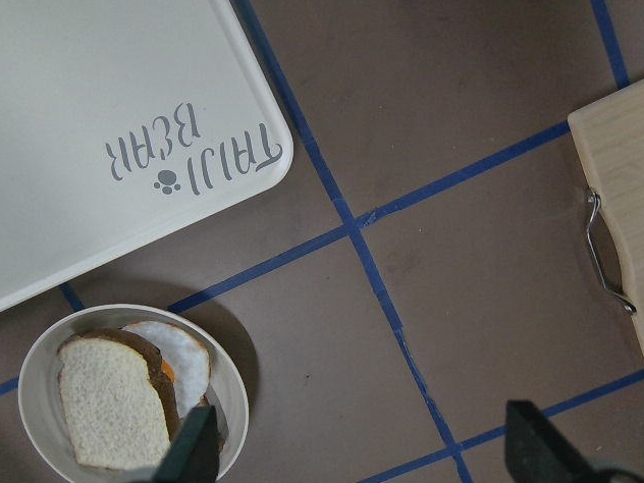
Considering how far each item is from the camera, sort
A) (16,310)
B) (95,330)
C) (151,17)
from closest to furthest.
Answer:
(151,17) < (95,330) < (16,310)

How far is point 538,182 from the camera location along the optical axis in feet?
1.26

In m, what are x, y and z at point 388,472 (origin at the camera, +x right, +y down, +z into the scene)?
(0.064, 0.222, 0.453)

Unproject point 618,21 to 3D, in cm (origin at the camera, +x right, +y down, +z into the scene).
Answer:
(22.2, -16.5, 35.3)

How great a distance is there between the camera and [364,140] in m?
0.38

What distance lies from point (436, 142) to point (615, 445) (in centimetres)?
33.8

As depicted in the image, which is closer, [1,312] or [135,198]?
[135,198]

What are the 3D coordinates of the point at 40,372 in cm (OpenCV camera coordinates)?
(-24.5, 11.4, 40.9)

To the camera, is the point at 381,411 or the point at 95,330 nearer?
the point at 95,330

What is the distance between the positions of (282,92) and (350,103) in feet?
0.17

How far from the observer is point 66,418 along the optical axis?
0.41m

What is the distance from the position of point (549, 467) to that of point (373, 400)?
33.0 cm

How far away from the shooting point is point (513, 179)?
0.38m

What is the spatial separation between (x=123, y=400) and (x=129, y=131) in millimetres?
219

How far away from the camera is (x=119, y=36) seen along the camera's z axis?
355 millimetres

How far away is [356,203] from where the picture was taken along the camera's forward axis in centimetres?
38.8

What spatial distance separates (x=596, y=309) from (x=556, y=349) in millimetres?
48

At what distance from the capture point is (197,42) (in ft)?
1.17

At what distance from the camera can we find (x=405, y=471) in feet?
1.49

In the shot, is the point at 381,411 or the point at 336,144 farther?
the point at 381,411

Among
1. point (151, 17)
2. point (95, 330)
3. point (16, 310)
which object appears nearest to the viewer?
point (151, 17)

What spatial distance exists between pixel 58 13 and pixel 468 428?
487mm

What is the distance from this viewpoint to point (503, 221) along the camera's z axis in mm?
392
